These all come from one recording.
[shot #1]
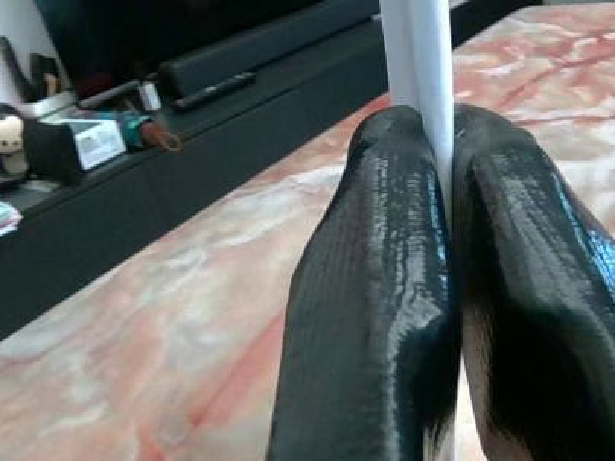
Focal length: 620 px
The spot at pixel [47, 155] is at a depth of 110.0cm.
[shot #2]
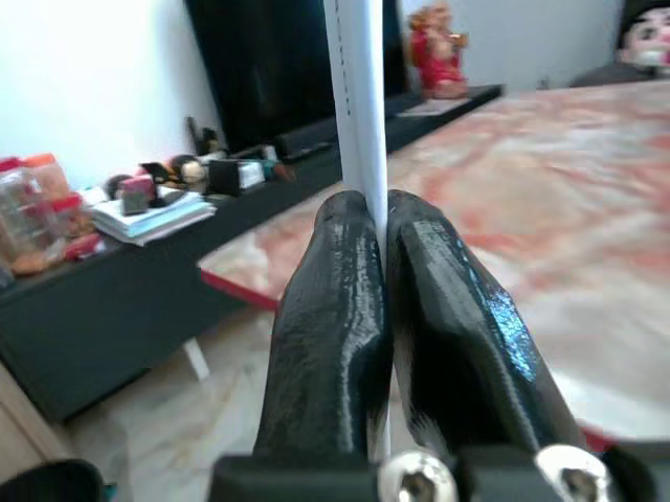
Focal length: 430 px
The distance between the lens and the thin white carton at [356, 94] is 7.3cm.
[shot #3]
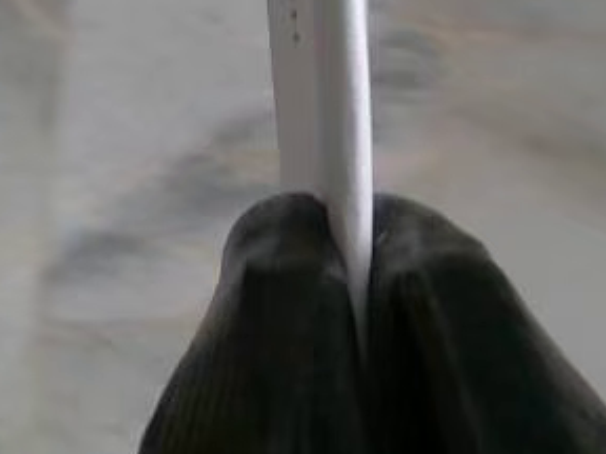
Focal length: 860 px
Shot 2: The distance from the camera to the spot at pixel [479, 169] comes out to 55.5cm.
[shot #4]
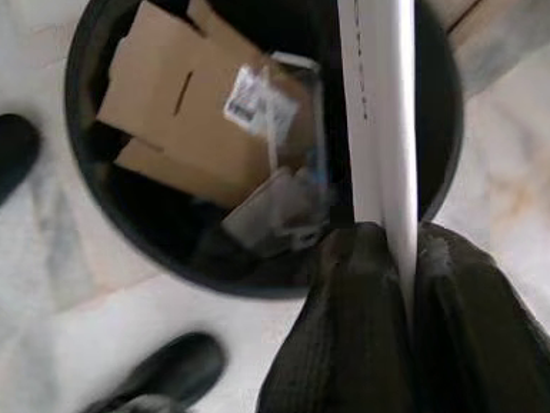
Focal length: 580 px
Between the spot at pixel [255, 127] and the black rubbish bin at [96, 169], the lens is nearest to the black rubbish bin at [96, 169].
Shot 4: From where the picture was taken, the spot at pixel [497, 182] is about 75.8cm away.
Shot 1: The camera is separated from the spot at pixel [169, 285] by 40.5cm.
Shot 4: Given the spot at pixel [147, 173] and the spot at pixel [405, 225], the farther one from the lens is the spot at pixel [147, 173].
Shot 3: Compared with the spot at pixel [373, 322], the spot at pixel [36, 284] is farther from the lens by 61.3cm.
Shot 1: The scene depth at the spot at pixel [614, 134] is 41.7cm.
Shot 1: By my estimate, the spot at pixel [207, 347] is 33.8cm from the camera.
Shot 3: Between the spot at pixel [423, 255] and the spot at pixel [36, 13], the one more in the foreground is the spot at pixel [423, 255].
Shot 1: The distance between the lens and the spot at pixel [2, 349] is 39.4cm.
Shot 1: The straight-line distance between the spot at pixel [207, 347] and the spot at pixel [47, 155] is 87.5cm.
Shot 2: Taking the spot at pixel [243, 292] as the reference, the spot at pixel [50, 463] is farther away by 46.5cm.
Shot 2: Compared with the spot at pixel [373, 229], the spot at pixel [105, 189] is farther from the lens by 127.0cm.
